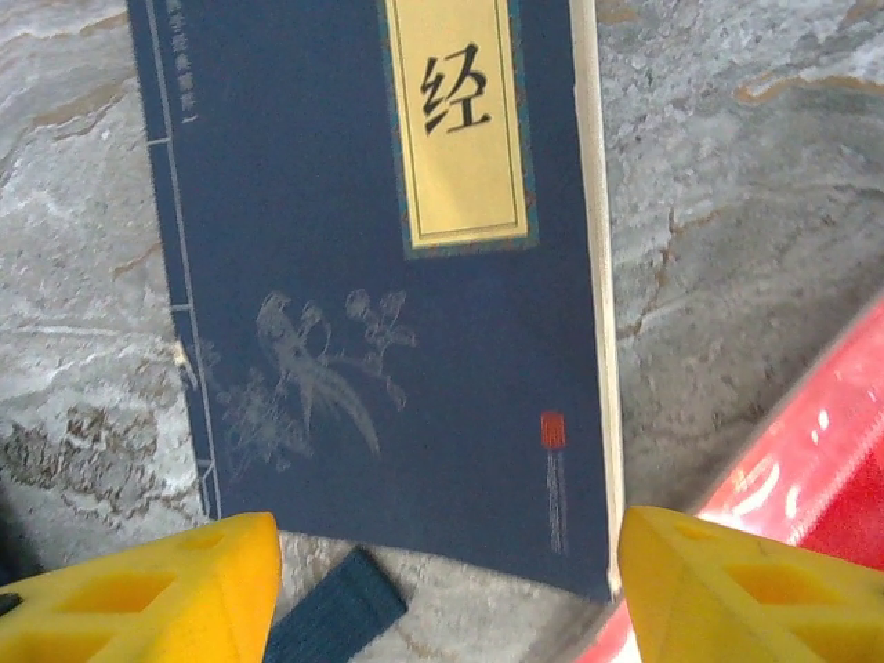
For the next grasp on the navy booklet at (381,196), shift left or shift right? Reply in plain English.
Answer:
The lateral correction needed for the navy booklet is to the left.
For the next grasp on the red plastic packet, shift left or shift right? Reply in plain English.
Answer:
The lateral correction needed for the red plastic packet is to the right.
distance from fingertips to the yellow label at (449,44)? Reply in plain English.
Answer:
The yellow label sits 97 millimetres from the gripper's fingertips.
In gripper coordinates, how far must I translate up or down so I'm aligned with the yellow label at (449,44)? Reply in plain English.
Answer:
In the gripper frame, the vertical correction needed to align with the yellow label at (449,44) is 78 millimetres up.
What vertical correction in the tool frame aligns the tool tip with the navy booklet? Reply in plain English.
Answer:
In the eye-in-hand camera, the up/down gap between the gripper's aim and the navy booklet is 46 millimetres up.
